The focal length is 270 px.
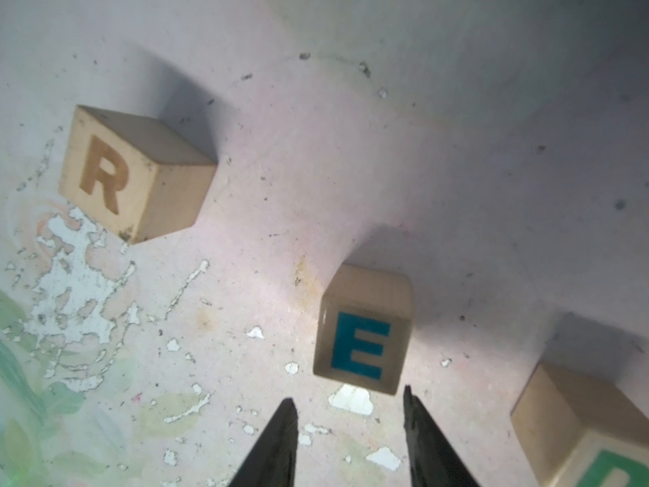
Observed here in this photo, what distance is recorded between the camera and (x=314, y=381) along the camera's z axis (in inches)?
5.00

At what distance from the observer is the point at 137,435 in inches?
6.54

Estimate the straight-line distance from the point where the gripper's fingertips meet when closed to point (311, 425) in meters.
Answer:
0.053

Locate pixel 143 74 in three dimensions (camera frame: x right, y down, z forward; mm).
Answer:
(-68, -59, 110)

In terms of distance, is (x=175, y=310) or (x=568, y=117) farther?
(x=175, y=310)

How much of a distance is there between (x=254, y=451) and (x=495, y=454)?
110 mm

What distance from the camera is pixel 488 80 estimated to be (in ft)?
0.271

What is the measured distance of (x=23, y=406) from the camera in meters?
0.183

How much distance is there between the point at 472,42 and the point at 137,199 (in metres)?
0.113

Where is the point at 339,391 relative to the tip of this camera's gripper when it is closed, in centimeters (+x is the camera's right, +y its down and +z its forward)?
(0.0, 1.1, 3.1)

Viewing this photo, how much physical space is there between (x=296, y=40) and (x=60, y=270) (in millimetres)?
153

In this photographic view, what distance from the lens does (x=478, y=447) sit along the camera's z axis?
115 millimetres

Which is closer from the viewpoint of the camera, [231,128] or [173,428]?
[231,128]

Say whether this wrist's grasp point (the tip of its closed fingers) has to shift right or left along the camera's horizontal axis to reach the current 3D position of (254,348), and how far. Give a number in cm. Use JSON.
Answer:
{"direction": "left", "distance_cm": 4.0}

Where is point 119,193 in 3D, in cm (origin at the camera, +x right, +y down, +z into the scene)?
(-6.5, -1.5, 9.2)

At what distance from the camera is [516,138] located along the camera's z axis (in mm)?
84

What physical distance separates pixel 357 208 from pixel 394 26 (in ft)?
0.179

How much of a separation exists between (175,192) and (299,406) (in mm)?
105

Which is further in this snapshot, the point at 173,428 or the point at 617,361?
the point at 173,428

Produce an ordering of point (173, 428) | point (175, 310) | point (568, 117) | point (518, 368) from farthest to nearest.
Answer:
1. point (173, 428)
2. point (175, 310)
3. point (518, 368)
4. point (568, 117)

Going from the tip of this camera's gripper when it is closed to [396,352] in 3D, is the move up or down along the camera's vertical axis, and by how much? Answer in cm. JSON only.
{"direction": "up", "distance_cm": 2.1}

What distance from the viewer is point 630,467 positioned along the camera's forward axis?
0.077m

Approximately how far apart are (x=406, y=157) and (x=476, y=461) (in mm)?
129

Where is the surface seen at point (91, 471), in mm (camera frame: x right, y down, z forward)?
(-152, 139, 186)

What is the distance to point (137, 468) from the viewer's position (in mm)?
174

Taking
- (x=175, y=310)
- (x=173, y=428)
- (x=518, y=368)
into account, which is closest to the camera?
(x=518, y=368)

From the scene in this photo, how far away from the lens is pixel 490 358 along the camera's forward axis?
0.104 m
